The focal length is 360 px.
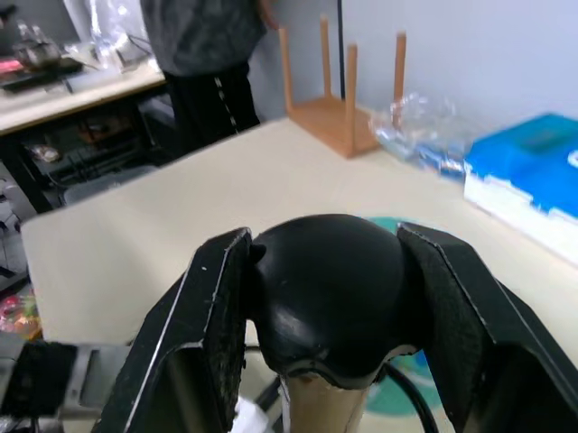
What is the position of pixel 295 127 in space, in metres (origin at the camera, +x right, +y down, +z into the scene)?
(0.020, -0.220, 0.903)

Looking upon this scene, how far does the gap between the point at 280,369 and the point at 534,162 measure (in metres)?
0.579

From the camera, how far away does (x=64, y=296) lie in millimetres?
523

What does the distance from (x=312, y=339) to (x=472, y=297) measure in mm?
31

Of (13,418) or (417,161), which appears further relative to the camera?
(417,161)

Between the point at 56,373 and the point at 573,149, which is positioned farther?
the point at 573,149

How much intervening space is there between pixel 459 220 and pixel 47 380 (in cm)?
54.6

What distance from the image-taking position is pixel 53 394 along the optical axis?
274mm

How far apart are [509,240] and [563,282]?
0.087 meters

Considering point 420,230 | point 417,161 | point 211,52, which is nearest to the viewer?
point 420,230

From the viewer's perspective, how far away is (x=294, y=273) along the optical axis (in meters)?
0.080

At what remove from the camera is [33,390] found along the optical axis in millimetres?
272

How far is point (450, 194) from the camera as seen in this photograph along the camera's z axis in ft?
1.990

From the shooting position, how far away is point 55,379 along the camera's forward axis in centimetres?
28.0

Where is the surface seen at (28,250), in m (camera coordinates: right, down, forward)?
(-0.467, 0.065, 0.633)

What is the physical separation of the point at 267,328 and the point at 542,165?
0.569 m

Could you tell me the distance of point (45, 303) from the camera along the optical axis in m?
0.516

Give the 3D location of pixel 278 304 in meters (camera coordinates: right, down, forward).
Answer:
(-0.002, 0.019, 0.076)

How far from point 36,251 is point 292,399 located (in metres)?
0.702

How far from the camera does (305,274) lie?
7.9 centimetres

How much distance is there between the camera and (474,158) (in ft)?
1.810

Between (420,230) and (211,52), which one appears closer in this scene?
(420,230)

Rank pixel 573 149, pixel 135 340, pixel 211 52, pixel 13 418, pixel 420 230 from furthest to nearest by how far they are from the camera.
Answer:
pixel 211 52
pixel 573 149
pixel 13 418
pixel 420 230
pixel 135 340
